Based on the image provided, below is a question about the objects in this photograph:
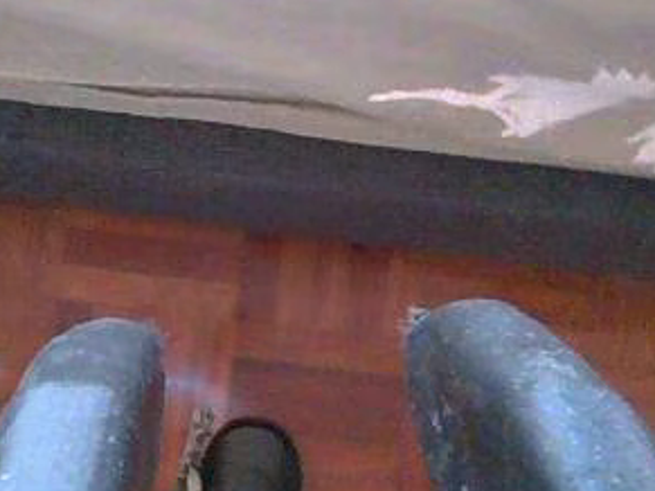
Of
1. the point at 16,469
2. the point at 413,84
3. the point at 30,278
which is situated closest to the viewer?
the point at 16,469

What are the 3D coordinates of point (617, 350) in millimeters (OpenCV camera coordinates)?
(227, 84, 724)

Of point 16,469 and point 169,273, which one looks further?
point 169,273

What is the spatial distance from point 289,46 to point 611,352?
19.09 inches

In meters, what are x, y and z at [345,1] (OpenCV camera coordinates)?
(0.005, -0.082, 0.306)

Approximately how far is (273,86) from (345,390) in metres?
0.375

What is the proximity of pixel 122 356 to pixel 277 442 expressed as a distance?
0.602 meters

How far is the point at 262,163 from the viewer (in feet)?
1.494

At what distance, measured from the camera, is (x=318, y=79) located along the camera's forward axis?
1.166ft

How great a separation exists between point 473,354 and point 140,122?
0.384m

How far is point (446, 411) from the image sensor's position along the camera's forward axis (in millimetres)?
90

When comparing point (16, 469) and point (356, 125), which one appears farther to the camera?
point (356, 125)

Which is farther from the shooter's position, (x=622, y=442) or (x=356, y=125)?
(x=356, y=125)

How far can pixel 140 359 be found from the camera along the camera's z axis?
0.273ft

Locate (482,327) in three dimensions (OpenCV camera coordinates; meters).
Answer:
(0.015, 0.008, 0.090)

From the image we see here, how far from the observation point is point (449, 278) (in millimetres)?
713

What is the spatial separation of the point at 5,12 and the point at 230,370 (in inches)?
16.44

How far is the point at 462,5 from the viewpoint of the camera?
308 mm

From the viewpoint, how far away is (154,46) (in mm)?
331

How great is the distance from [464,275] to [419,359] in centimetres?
61.9

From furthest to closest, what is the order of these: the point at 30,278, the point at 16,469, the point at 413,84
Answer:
1. the point at 30,278
2. the point at 413,84
3. the point at 16,469

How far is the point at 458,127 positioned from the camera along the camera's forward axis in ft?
1.293

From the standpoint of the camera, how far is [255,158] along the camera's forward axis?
1.489ft
